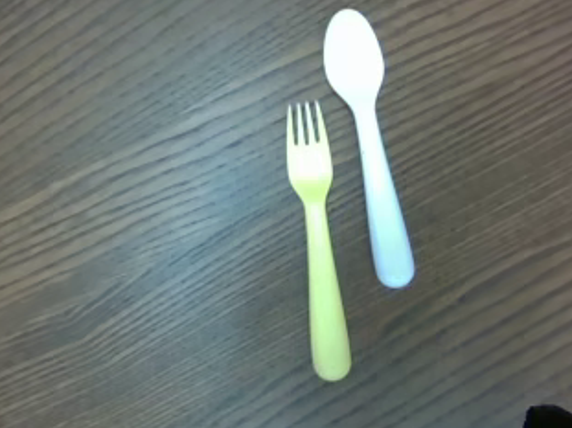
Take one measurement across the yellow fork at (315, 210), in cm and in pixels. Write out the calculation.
Actual span ≈ 16.3 cm
Endpoints: (302, 105), (337, 379)
Span in the image = sqrt((337 - 302)^2 + (379 - 105)^2) = 276 px
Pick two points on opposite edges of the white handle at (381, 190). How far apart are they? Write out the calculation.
Actual span ≈ 10.4 cm
Endpoints: (368, 109), (398, 287)
Span in the image = sqrt((398 - 368)^2 + (287 - 109)^2) = 181 px
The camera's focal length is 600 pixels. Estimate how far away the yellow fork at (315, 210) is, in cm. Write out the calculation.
Distance from the camera = focal length * actual span / span in the image = 600 * 16.3 / 276 = 35.4 cm
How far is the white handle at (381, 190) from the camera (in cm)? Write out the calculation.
Distance from the camera = focal length * actual span / span in the image = 600 * 10.4 / 181 = 34.5 cm
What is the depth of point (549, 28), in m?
0.340
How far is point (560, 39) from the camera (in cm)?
34.0
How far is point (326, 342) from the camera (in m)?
0.350
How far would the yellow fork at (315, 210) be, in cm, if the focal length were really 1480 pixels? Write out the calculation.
Distance from the camera = focal length * actual span / span in the image = 1480 * 16.3 / 276 = 87.4 cm
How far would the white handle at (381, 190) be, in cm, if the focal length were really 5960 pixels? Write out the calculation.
Distance from the camera = focal length * actual span / span in the image = 5960 * 10.4 / 181 = 342.5 cm
